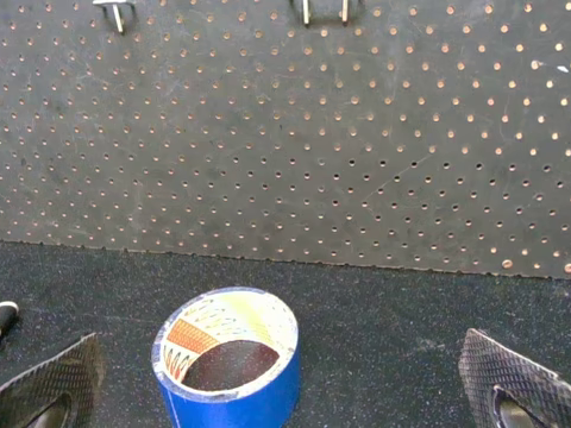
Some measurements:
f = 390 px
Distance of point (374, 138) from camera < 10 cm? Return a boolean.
False

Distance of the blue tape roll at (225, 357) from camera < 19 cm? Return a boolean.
False

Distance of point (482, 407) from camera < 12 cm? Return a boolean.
True

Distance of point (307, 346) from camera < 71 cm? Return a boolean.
True

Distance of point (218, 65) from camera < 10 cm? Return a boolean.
False

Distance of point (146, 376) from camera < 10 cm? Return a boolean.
False

